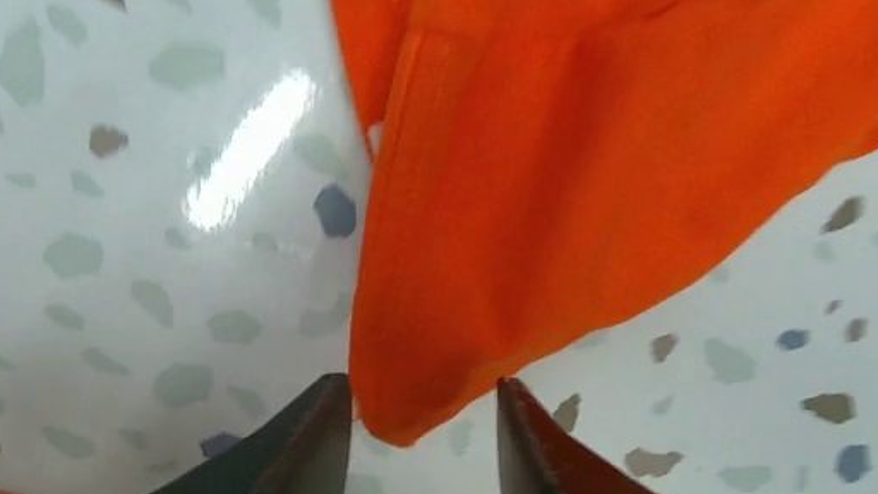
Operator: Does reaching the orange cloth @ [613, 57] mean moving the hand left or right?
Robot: Right.
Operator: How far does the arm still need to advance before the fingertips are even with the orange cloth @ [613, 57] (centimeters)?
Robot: I'd say 7.3 cm.
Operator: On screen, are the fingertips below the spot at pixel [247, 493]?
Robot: No.
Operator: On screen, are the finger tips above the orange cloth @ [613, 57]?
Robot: No.
